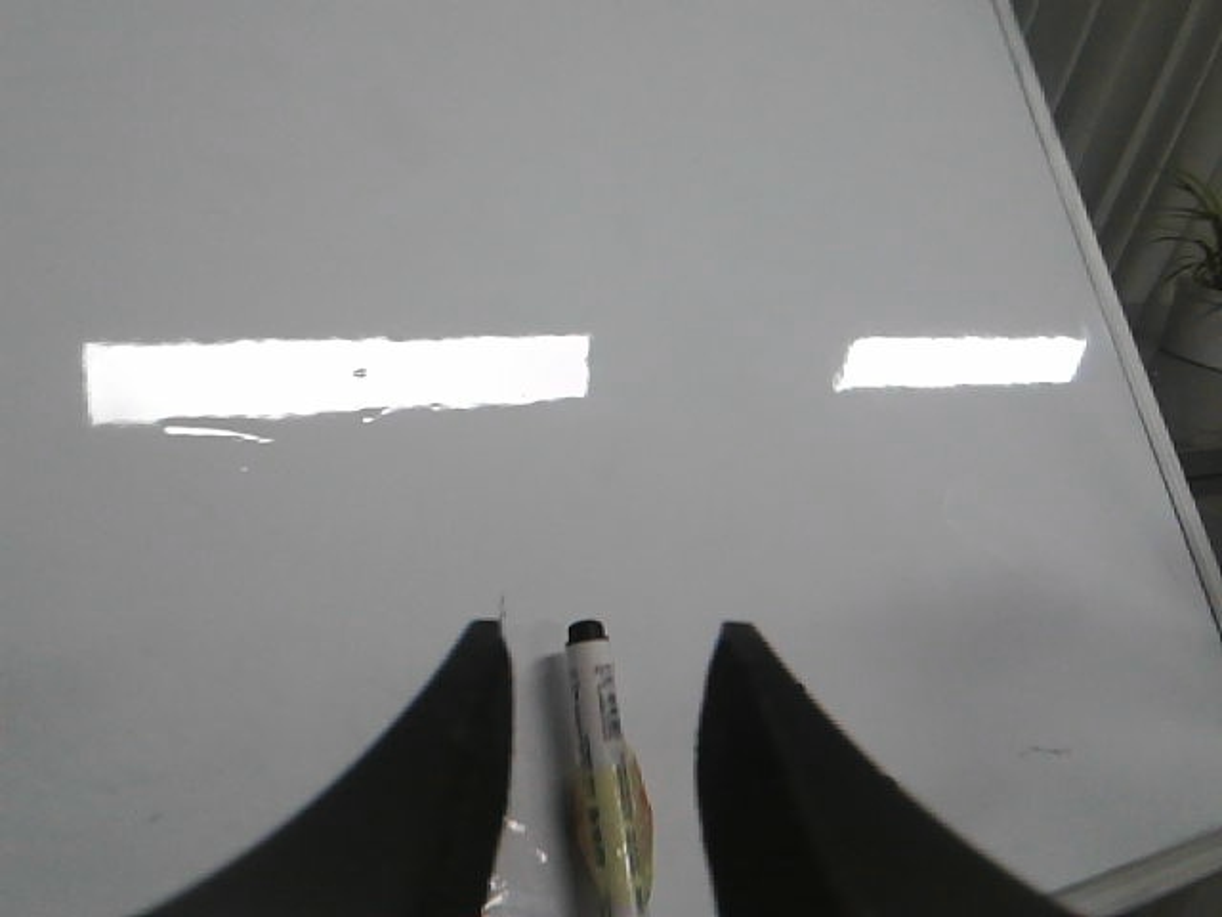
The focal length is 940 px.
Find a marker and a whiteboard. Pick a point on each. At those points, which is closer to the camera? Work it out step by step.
Marker: pixel (613, 816), depth ~ 32.2 cm
Whiteboard: pixel (732, 195), depth ~ 48.1 cm
Depths: 32.2 < 48.1
Answer: marker
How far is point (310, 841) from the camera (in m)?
0.068
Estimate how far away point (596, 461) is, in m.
0.389
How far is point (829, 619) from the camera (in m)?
0.419
